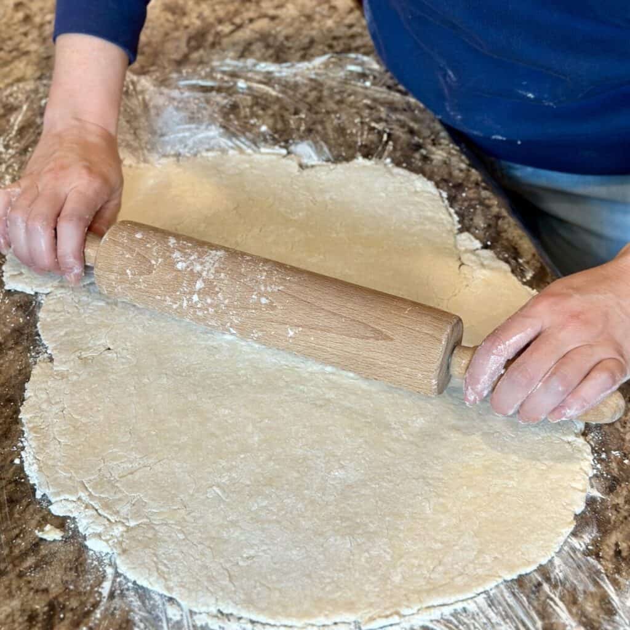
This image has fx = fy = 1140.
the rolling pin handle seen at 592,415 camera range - 26.9 inches
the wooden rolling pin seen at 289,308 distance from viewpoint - 28.0 inches
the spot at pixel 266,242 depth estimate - 32.7 inches
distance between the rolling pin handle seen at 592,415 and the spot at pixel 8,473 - 14.0 inches
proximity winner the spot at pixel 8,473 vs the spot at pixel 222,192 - The spot at pixel 8,473
